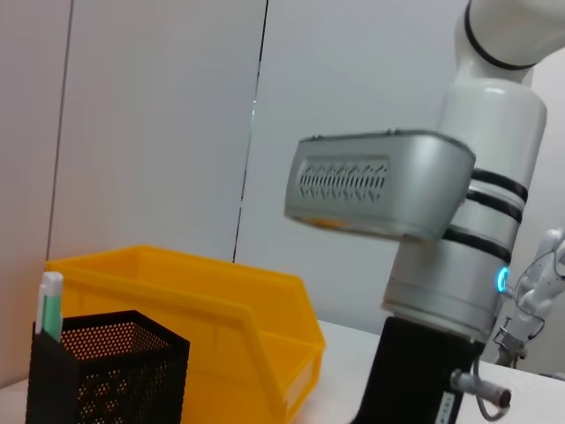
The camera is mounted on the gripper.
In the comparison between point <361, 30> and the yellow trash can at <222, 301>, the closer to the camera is the yellow trash can at <222, 301>.
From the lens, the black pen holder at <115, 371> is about 30 cm away.
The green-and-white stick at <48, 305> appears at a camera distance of 32 cm.
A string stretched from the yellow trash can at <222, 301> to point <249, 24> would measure 52 cm.
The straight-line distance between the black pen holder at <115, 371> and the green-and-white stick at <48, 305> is 6 cm.
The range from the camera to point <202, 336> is 41 cm.
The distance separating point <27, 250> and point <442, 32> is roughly 62 cm.
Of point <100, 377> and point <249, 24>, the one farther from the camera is point <249, 24>.
